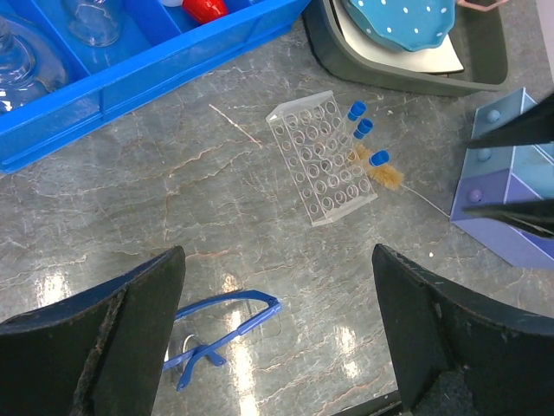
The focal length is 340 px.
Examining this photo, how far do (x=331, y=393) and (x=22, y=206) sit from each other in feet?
1.105

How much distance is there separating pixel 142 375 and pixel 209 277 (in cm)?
21.9

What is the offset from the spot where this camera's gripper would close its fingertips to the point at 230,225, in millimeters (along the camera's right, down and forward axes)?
(-49, -2, 188)

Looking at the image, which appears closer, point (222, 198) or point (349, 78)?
point (222, 198)

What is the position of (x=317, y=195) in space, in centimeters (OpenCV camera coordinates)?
(3.8, -1.5, 36.1)

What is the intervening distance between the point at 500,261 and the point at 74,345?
1.975 feet

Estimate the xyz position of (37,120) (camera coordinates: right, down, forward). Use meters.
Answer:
(-0.162, -0.059, 0.222)

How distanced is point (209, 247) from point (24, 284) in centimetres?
14.6

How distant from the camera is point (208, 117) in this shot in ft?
1.131

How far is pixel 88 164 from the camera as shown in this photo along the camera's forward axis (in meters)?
0.288

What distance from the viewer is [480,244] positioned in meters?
0.512

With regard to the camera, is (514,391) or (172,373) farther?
(172,373)

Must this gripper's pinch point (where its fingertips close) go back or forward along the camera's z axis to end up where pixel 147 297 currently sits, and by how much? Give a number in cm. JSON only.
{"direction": "back", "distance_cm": 4.2}

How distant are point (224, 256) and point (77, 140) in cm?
16.3

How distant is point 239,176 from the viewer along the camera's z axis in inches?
13.78

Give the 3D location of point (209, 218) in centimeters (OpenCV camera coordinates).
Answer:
(-7.0, 0.9, 32.8)

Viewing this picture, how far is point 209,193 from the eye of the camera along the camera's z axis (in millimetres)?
332

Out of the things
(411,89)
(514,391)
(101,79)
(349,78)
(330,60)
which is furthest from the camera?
(411,89)

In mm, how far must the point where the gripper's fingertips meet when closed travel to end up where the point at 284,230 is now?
214

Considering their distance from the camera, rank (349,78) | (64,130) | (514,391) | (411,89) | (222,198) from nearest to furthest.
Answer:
1. (514,391)
2. (64,130)
3. (222,198)
4. (349,78)
5. (411,89)

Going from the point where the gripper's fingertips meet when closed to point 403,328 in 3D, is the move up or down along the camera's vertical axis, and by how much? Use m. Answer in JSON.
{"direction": "down", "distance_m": 0.020}

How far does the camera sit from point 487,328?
66 millimetres

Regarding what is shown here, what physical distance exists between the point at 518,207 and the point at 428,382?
0.890ft

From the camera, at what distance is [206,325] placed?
0.311m

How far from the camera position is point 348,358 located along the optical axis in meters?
0.373

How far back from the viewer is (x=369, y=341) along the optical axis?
390 mm
